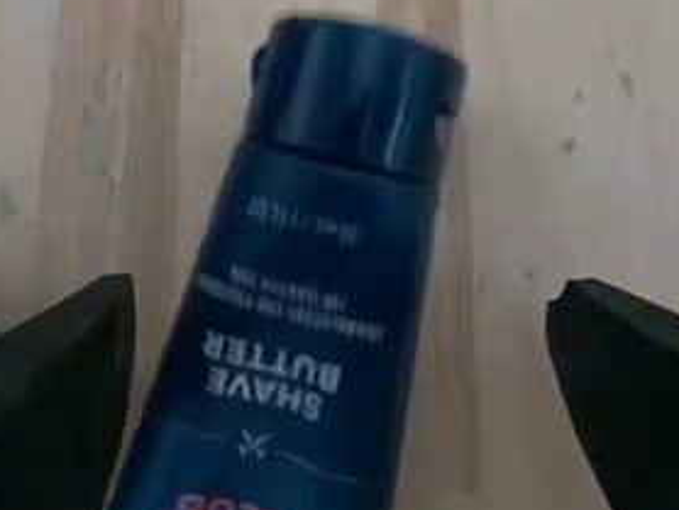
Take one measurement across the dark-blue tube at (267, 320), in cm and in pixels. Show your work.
Physical span: about 3.2 cm
Edges: (182, 305), (412, 347)
Apparent span = sqrt((412 - 182)^2 + (347 - 305)^2) = 234 px
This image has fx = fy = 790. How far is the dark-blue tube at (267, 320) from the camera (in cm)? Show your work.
Depth = focal length * physical span / apparent span = 790 * 3.2 / 234 = 10.8 cm
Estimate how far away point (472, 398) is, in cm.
11.9
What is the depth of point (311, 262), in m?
0.100
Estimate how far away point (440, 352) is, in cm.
12.1
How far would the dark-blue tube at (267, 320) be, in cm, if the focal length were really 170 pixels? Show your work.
Depth = focal length * physical span / apparent span = 170 * 3.2 / 234 = 2.3 cm
